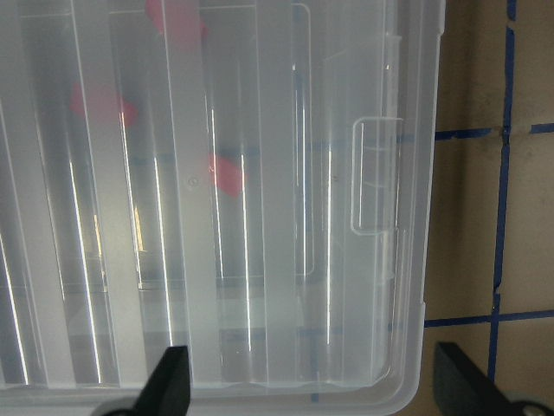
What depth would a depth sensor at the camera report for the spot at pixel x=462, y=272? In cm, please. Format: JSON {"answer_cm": 50.3}
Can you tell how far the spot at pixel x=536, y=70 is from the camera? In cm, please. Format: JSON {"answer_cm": 44.9}
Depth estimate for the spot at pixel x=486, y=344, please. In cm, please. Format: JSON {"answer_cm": 52.7}
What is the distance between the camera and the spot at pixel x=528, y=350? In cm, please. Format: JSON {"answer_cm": 53.0}
